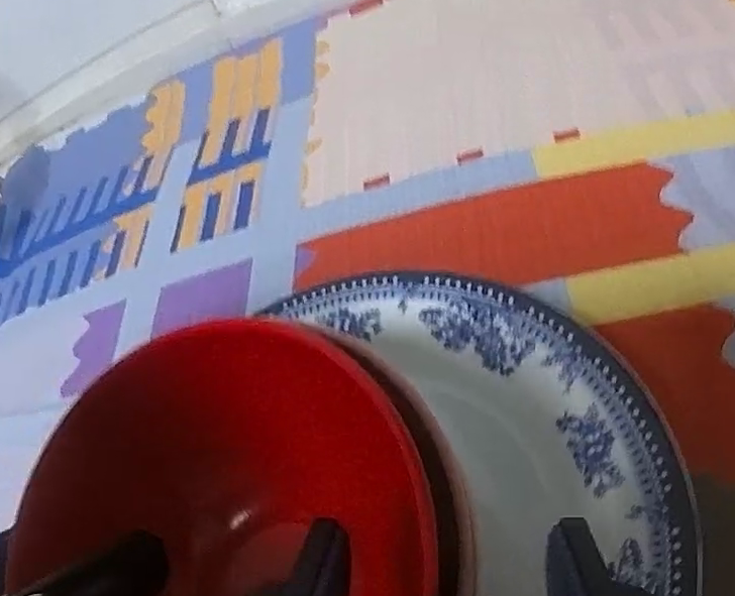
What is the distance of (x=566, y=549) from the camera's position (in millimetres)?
92

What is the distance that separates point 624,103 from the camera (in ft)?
0.967

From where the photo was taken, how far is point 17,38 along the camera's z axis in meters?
0.455

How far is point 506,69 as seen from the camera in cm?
34.3

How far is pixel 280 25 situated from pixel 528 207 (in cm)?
29.2

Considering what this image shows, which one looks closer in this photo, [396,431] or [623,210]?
[396,431]

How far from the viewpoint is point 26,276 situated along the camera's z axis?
42.5 cm

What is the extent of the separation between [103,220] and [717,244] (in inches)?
15.18

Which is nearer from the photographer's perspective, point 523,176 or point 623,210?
point 623,210

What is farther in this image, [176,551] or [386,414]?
[176,551]

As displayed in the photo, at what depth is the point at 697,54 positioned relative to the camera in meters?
0.300

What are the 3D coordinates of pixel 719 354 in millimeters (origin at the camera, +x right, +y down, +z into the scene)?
(127, 18, 199)

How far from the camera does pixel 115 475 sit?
16.1 cm

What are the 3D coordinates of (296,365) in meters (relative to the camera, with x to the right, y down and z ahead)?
(-0.017, 0.016, 0.148)

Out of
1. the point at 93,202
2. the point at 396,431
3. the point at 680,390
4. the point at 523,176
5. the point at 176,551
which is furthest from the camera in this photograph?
the point at 93,202

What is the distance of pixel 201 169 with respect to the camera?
401 mm

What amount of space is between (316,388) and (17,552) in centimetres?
9.7

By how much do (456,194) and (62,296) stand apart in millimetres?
270

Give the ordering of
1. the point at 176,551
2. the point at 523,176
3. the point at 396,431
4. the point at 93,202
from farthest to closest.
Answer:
the point at 93,202 → the point at 523,176 → the point at 176,551 → the point at 396,431

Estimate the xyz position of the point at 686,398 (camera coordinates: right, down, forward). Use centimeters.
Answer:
(11.1, 3.4, 19.5)

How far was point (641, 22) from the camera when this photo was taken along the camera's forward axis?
0.331m

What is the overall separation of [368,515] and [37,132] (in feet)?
1.761

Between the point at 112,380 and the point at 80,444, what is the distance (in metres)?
0.021
